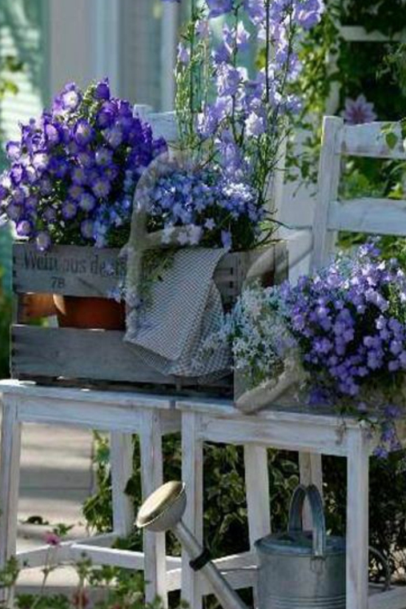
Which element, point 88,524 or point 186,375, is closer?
point 186,375

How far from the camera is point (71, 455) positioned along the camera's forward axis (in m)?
15.7

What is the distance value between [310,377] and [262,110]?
1.06 metres

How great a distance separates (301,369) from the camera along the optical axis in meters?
9.55

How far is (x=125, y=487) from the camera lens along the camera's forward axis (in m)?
11.3

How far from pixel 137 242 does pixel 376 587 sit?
1435 mm

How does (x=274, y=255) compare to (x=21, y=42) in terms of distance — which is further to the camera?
(x=21, y=42)

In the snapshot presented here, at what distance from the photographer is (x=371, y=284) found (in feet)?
31.5

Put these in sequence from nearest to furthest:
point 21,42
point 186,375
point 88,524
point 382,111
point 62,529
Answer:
point 62,529 → point 186,375 → point 88,524 → point 382,111 → point 21,42

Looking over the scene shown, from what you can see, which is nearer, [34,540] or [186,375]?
[186,375]

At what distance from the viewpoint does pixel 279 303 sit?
9656 millimetres

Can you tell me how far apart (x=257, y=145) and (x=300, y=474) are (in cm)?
89

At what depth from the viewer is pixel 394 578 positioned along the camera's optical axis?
445 inches

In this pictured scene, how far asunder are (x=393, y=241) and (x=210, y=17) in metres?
1.89

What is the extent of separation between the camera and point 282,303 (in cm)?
964

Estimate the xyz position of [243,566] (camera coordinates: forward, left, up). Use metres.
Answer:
(10.70, -0.10, -0.67)

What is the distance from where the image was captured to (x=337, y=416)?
9.50 meters

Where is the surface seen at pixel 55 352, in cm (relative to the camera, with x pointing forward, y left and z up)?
(1034, 36, -12)

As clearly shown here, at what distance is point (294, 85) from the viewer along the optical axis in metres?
13.3

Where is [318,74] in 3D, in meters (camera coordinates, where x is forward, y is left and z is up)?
(14.18, -0.39, 0.78)

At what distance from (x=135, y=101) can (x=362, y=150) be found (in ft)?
25.9

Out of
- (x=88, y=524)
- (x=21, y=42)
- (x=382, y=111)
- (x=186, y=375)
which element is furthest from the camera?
(x=21, y=42)

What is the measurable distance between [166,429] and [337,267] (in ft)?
2.28
